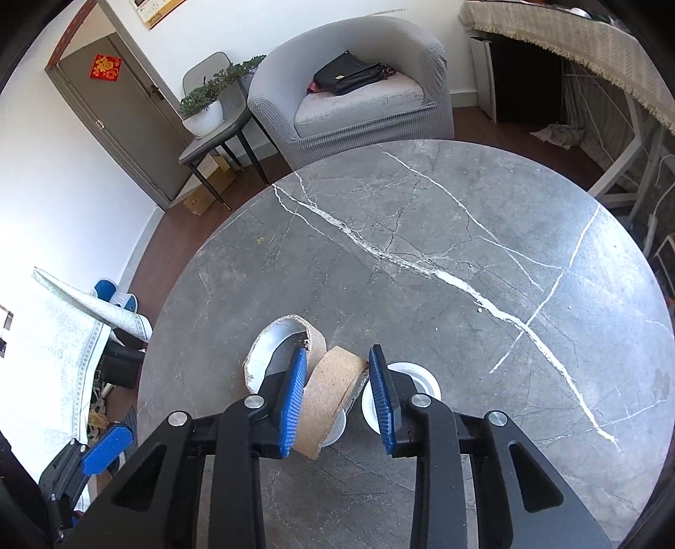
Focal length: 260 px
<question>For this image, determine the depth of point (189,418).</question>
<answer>Somewhere near 2.6 in.</answer>
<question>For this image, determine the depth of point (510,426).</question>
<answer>Somewhere near 2.3 in.</answer>
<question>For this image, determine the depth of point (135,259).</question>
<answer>Somewhere near 63.4 in.</answer>
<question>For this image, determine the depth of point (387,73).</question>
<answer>Somewhere near 30.4 in.</answer>
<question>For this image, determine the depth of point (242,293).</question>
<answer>Somewhere near 8.3 in.</answer>
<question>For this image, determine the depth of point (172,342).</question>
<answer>Somewhere near 8.6 in.</answer>
